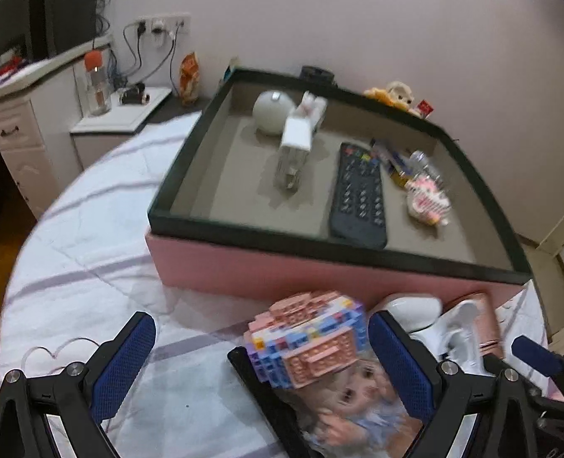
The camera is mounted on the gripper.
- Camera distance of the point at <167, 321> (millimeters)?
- I'd say 122 mm.
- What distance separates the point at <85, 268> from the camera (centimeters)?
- Roughly 13 cm.
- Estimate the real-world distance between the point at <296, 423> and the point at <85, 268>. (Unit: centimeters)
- About 15 cm, straight-line.
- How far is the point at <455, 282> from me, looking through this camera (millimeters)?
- The camera is 129 mm from the point at <455, 282>.
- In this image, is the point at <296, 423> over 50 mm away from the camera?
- Yep.
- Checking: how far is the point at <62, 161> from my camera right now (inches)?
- The point at <62, 161> sits about 26 in away.
